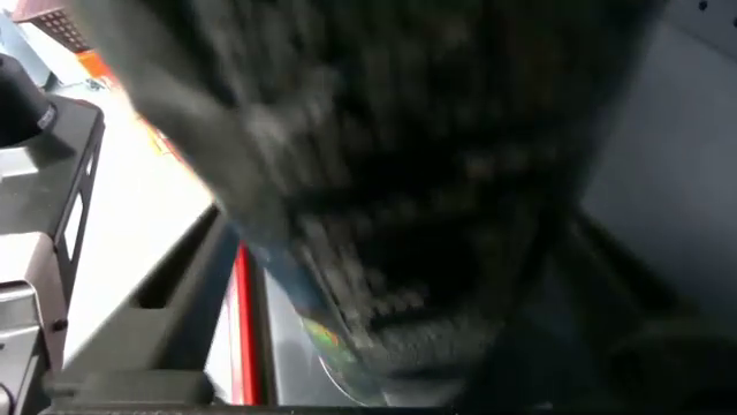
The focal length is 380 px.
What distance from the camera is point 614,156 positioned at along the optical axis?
204 mm

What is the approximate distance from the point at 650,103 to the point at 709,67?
37mm

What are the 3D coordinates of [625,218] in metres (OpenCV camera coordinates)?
(0.126, 0.004, 0.180)

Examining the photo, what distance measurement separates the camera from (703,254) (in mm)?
164

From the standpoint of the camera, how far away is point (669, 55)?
23.9 cm

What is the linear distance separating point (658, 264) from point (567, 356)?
0.064 metres

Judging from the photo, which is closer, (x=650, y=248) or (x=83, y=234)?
(x=650, y=248)

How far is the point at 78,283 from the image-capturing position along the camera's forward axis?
1.195ft

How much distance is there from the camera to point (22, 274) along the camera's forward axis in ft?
1.024

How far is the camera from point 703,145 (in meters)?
0.200

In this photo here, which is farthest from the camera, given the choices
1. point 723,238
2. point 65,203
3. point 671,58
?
point 65,203

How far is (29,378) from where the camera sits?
27.9cm

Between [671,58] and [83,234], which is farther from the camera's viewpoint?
[83,234]

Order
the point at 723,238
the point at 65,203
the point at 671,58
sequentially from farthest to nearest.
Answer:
the point at 65,203 > the point at 671,58 > the point at 723,238

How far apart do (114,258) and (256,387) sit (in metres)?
0.315

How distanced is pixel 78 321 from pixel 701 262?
0.452m

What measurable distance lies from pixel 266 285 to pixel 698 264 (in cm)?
19.5

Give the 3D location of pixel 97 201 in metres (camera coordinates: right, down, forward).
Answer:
(-0.307, -0.010, 0.427)

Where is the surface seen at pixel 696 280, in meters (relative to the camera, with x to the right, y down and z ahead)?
(0.141, 0.030, 0.158)

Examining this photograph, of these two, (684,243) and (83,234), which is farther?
(83,234)

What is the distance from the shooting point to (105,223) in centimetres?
40.7

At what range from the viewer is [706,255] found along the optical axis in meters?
0.164

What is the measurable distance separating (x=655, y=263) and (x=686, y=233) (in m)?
0.024
